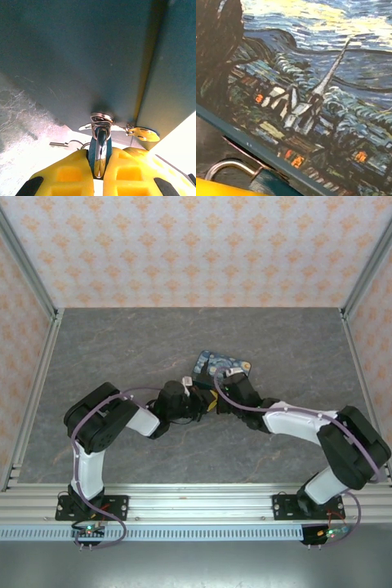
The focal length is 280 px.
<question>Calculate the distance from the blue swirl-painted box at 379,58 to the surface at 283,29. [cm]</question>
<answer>That's roughly 3.5 cm.</answer>
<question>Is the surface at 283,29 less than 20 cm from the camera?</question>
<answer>Yep.</answer>
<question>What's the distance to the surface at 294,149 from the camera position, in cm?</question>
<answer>Looks like 8.3 cm.</answer>
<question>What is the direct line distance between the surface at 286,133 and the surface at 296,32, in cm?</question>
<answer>I'd say 3.7 cm.</answer>
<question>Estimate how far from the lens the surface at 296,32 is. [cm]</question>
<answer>The camera is 10.0 cm from the surface at 296,32.</answer>
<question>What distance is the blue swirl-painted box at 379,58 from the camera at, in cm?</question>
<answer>Approximately 8.9 cm.</answer>
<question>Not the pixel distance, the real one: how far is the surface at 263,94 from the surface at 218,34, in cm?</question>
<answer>Approximately 3.2 cm.</answer>
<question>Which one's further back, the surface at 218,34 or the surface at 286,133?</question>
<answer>The more distant is the surface at 218,34.</answer>
